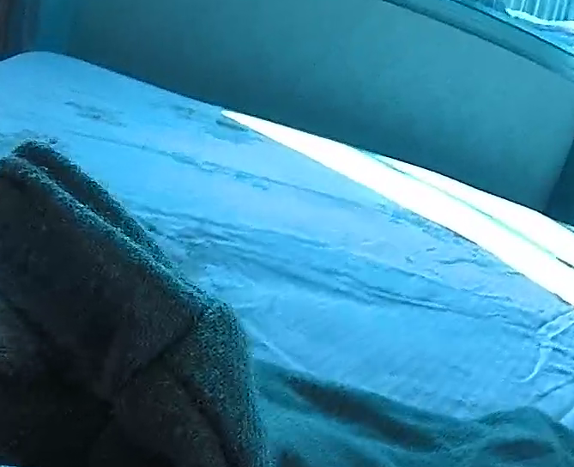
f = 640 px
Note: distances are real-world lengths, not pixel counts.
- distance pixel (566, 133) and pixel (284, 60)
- Just about 91.6 centimetres.
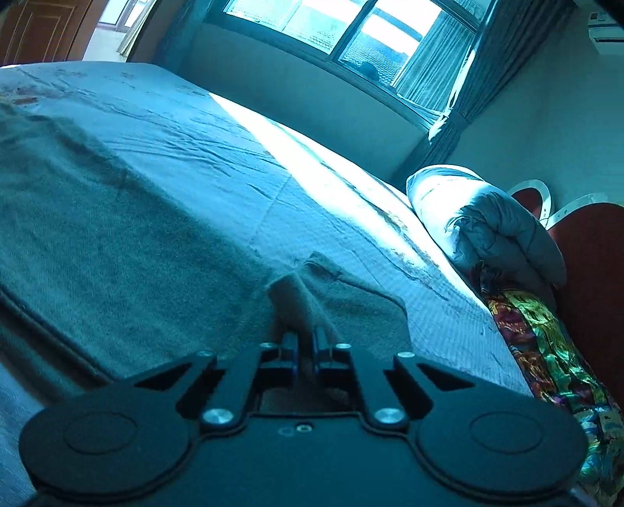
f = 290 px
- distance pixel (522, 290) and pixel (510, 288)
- Just about 4.3 centimetres.
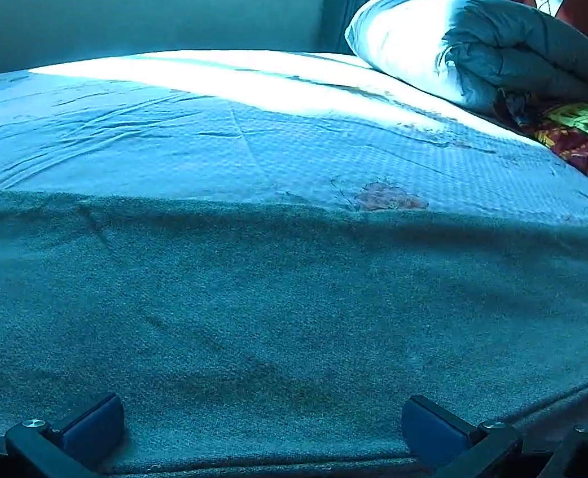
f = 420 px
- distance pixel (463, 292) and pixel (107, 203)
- Just about 21.8 centimetres.
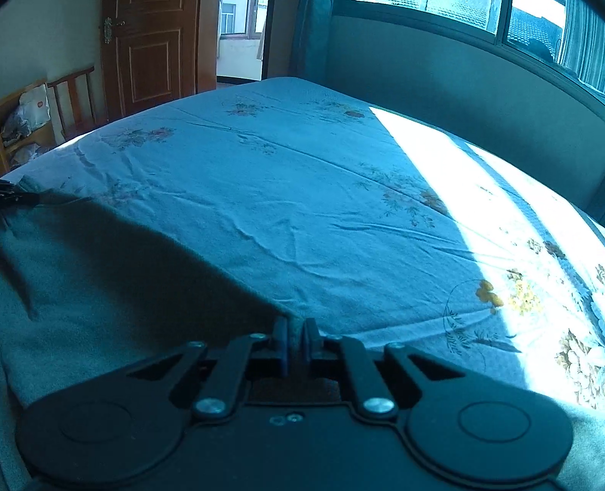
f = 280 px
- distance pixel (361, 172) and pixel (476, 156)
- Just about 44.8 centimetres.
